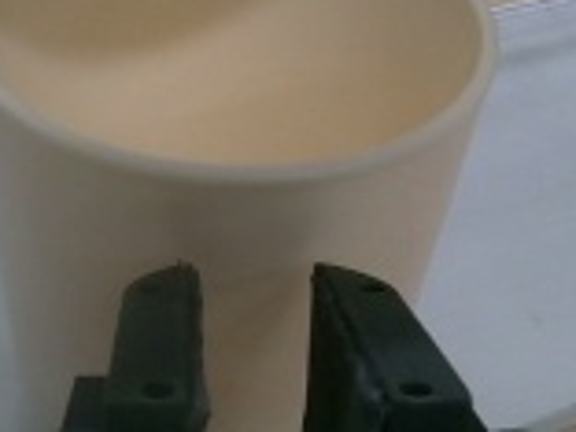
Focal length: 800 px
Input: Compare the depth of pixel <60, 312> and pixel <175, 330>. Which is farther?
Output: pixel <60, 312>
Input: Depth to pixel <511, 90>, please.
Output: 11.2 inches
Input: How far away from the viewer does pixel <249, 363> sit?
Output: 5.2 inches
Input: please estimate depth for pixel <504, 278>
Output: 8.7 inches
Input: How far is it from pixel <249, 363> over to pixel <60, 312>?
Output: 1.3 inches
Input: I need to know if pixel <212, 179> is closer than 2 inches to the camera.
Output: no
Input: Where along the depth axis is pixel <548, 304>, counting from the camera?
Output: 8.5 inches
